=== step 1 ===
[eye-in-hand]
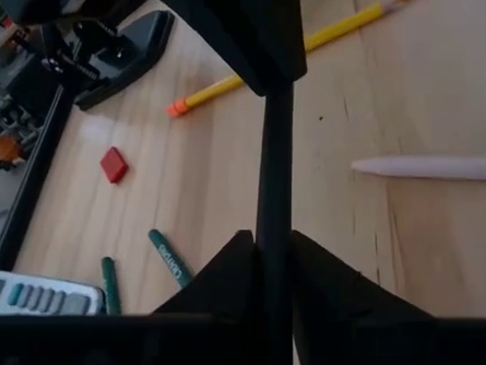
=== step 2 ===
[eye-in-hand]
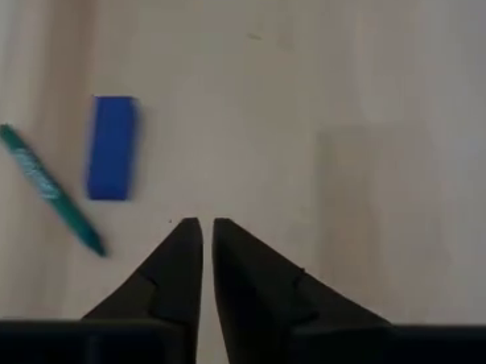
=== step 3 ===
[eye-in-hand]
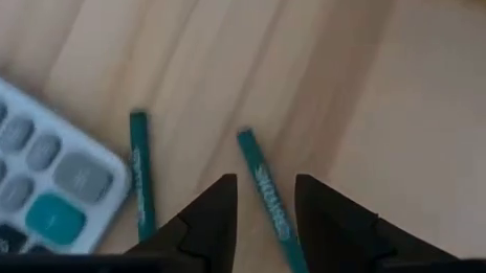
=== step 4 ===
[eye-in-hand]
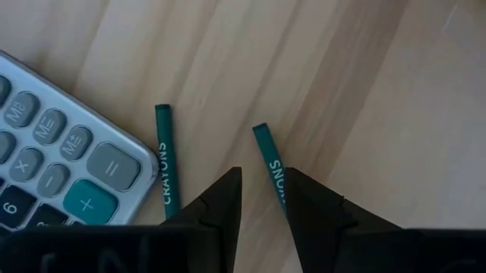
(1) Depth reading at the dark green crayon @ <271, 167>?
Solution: Close to 12.1 centimetres.
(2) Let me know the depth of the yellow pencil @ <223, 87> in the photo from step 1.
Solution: The depth is 26.6 centimetres.
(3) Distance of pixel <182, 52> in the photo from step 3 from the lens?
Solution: Somewhere near 16.4 centimetres.
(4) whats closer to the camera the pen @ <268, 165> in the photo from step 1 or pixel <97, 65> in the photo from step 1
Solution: That's the pen @ <268, 165> in the photo from step 1.
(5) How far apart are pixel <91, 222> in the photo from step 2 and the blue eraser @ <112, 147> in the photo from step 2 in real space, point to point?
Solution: Looks like 3.6 centimetres.
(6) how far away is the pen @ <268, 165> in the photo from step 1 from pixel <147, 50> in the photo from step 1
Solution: Around 31.9 centimetres.
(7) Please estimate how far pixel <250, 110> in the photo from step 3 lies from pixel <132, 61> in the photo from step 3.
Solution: The distance is about 6.3 centimetres.
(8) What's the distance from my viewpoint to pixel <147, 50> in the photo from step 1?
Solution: It's 37.4 centimetres away.
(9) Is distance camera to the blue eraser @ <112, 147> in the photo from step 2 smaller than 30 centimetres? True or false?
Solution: true
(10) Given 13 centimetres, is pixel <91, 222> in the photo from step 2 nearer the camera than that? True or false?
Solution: false
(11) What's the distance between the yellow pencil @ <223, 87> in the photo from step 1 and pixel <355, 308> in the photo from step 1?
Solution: 22.8 centimetres or so.
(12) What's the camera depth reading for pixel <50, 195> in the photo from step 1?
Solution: Around 39.7 centimetres.
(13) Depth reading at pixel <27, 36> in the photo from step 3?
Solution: Around 17.0 centimetres.
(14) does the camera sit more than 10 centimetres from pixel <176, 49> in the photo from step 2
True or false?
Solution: true
